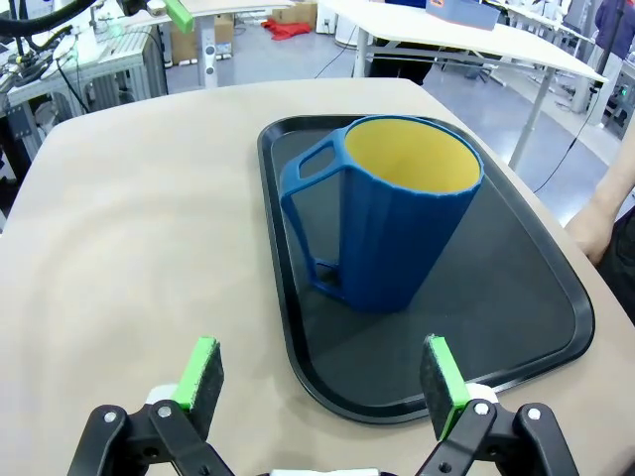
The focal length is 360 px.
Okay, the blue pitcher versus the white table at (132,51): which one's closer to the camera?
the blue pitcher
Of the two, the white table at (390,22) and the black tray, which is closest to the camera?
the black tray
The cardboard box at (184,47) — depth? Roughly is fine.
approximately 268 centimetres
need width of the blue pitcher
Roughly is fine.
approximately 10 centimetres
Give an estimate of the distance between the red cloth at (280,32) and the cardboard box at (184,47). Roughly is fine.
approximately 130 centimetres
